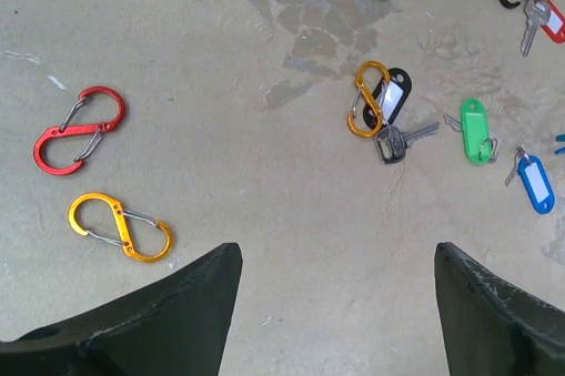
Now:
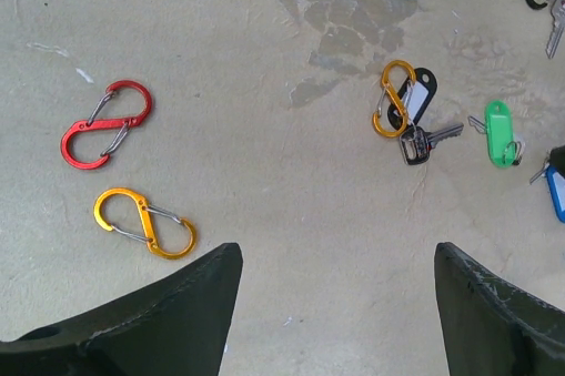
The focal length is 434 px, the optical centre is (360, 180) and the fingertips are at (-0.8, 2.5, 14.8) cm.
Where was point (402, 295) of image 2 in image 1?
[381, 292]
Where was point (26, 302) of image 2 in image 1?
[1, 308]
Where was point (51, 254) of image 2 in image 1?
[26, 260]
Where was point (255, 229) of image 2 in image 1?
[232, 230]
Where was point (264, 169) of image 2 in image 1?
[240, 171]
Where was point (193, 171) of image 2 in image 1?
[169, 174]
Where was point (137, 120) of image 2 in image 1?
[111, 125]
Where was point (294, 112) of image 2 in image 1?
[269, 114]
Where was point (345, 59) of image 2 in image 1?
[319, 61]
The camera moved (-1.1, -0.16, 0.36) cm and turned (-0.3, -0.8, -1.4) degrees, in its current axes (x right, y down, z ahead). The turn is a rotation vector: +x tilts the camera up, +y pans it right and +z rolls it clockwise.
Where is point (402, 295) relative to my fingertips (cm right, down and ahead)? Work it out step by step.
In image 1: (381, 292)
Lens distortion: small
Without the rotation = (381, 292) rotated by (0.3, 0.8, 1.4) degrees = (384, 290)
Parallax in x = 384 - 402 = -18 px
Pixels from centre = 384 - 360 = 24 px
Depth = (focal length × move right - pixels from centre × move ahead) / parallax = (434 × (-1.1) - 24 × 0.36) / (-18) = (-477.4 - 8.64) / (-18) = -486.04 / (-18) = 27.0 cm
Right of the camera = (x - centre x) × depth / focal length = (402 - 360) × 27.0 / 434 = 2.6 cm
Down from the camera = (y - centre y) × depth / focal length = (295 - 180) × 27.0 / 434 = 7.2 cm
From the fingertips = (right, down, depth) - fingertips = (2.6, 7.2, 27.0) - (-0.8, 2.5, 14.8) = (3.4, 4.7, 12.2) cm
If I closed now, would that point be between the fingertips? no
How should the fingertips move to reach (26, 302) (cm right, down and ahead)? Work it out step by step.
In image 1: (1, 308)
Lens distortion: small
Without the rotation = (1, 308) rotated by (0.3, 0.8, 1.4) degrees = (9, 295)
Parallax in x = 9 - 26 = -17 px
Pixels from centre = 9 - 360 = -351 px
Depth = (focal length × move right - pixels from centre × move ahead) / parallax = (434 × (-1.1) - (-351) × 0.36) / (-17) = (-477.4 - (-126.36)) / (-17) = -351.04 / (-17) = 20.6 cm
Right of the camera ≈ -16.2 cm
Down from the camera ≈ 5.9 cm
From the fingertips = (right, down, depth) - fingertips = (-16.2, 5.9, 20.6) - (-0.8, 2.5, 14.8) = (-15.4, 3.4, 5.8) cm
If I closed now, would that point be between the fingertips? no
